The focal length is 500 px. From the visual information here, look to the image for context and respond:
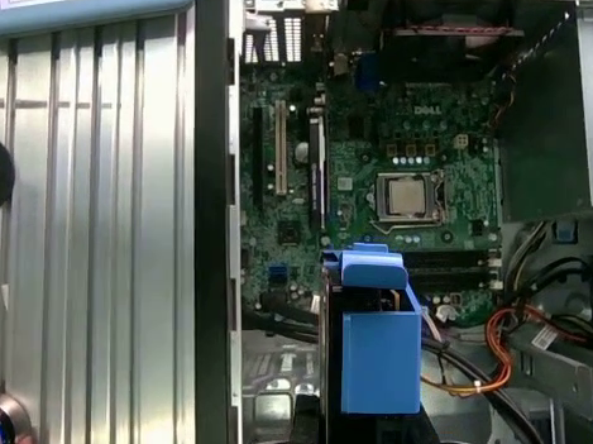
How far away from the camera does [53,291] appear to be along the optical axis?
1.568ft

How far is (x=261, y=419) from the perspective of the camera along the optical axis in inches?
18.13

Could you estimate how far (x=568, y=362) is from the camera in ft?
1.08

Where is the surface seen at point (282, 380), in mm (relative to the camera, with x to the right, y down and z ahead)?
(-9, 101, 323)

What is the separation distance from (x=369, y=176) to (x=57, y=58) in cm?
32.0

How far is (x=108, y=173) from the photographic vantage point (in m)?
0.48

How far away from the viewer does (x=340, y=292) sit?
125 mm

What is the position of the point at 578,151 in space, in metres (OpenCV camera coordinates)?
(0.196, -0.049, 0.332)

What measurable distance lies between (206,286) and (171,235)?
0.19 m

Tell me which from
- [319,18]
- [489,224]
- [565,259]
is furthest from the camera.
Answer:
[489,224]

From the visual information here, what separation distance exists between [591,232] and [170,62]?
441 mm

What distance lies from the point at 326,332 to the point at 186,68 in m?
0.42

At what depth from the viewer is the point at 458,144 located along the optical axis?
457 millimetres

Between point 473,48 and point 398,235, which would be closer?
point 473,48

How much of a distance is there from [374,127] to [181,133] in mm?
184

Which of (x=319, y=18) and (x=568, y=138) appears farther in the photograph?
(x=319, y=18)

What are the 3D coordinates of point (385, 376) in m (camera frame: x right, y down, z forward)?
(0.021, 0.036, 0.116)

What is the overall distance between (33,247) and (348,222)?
29.3 cm

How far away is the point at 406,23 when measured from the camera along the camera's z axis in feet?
1.09

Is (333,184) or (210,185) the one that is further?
(333,184)

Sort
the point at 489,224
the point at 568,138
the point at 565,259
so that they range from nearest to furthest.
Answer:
the point at 568,138 < the point at 565,259 < the point at 489,224

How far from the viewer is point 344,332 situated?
11.7 centimetres

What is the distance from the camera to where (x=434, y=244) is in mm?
458
